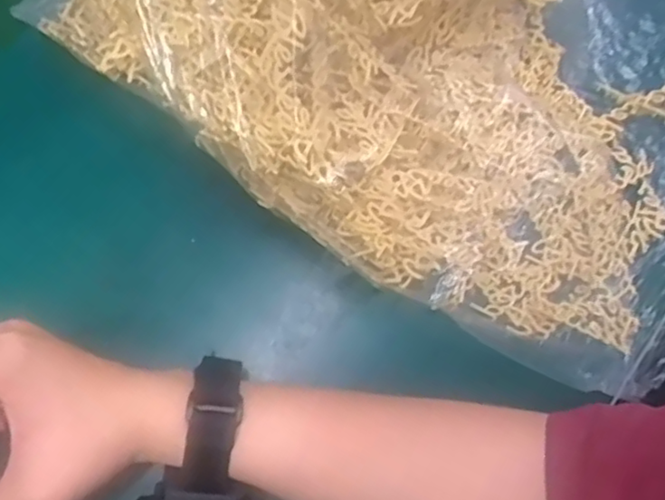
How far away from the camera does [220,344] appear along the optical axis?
373mm

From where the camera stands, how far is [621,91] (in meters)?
0.412

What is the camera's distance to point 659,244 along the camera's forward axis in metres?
0.402

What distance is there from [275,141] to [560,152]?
0.631 feet

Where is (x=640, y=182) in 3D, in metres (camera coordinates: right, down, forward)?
(0.197, -0.046, 0.406)

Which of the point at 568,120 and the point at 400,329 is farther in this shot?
the point at 568,120

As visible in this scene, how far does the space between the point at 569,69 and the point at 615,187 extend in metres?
0.090

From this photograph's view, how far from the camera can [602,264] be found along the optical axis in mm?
393

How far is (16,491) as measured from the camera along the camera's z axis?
26.4cm

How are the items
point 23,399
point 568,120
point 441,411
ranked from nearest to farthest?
point 23,399 < point 441,411 < point 568,120

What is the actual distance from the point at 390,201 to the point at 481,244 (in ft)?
0.216

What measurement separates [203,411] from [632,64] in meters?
0.352

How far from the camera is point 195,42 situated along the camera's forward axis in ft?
1.062

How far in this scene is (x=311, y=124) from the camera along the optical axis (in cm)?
32.6

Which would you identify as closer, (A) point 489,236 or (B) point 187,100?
(B) point 187,100

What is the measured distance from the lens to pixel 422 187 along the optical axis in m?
0.352

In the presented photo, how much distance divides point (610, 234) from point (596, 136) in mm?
64

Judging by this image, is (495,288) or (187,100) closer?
(187,100)

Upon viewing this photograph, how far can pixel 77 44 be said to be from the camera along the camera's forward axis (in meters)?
0.390

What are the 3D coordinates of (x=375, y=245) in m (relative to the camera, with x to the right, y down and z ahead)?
(0.023, -0.005, 0.353)

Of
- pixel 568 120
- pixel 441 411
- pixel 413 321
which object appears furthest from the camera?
pixel 568 120

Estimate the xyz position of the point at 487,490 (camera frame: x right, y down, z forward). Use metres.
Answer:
(0.069, 0.106, 0.299)

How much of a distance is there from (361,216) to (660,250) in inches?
7.66
